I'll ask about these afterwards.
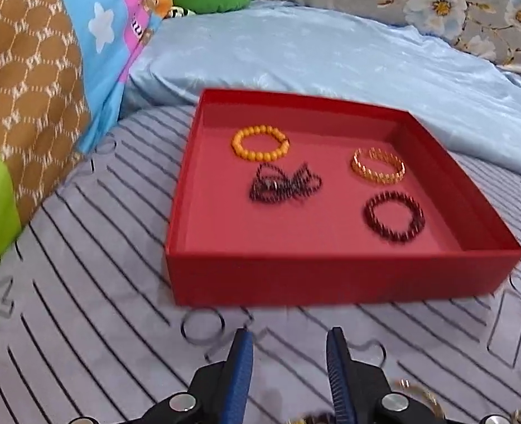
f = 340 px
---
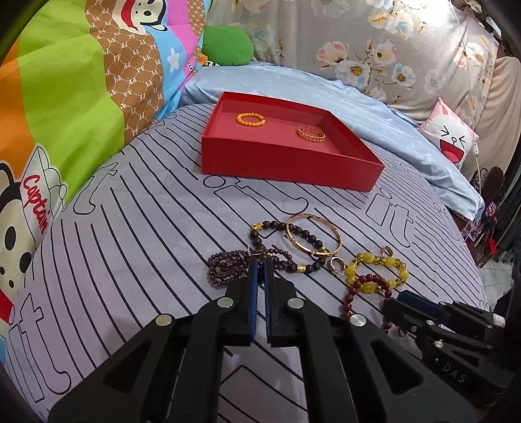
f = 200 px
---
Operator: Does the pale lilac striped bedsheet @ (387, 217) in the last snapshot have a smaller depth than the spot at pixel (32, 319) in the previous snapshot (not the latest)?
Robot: no
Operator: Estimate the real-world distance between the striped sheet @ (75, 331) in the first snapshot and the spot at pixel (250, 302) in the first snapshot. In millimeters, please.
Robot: around 107 mm
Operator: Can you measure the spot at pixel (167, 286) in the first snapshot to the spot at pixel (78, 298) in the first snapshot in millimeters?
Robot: around 59 mm
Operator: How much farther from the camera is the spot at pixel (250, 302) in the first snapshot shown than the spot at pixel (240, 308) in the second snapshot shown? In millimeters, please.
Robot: 116 mm
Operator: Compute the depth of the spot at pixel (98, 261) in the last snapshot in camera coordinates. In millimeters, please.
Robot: around 125 mm
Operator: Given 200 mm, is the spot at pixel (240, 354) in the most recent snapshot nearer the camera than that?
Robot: yes
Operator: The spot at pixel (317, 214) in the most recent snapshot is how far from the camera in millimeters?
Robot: around 211 mm
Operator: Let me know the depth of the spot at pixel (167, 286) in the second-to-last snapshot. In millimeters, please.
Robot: around 204 mm
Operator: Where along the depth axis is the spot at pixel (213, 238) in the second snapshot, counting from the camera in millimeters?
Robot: around 169 mm
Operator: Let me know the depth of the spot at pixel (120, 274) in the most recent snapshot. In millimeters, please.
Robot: around 125 mm
